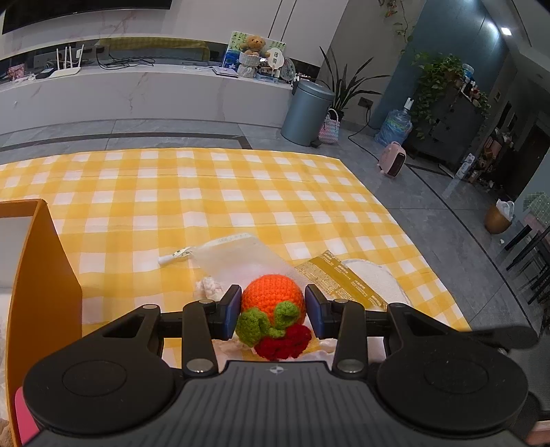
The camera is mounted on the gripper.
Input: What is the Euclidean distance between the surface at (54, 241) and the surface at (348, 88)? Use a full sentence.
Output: In the real scene, the surface at (54, 241) and the surface at (348, 88) are separated by 78.7 inches, point to point.
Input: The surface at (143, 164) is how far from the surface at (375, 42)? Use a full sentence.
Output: From the surface at (375, 42) to the surface at (143, 164) it is 86.2 inches.
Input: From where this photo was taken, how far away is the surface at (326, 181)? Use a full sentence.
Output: The distance between the lens and the surface at (326, 181) is 19.0 inches.
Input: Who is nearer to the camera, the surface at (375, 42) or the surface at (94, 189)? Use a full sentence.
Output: Comparing the surface at (375, 42) and the surface at (94, 189), the smaller distance from the camera belongs to the surface at (94, 189).
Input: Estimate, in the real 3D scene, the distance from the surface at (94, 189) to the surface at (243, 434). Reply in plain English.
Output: Straight-line distance, the surface at (94, 189) to the surface at (243, 434): 14.2 inches.
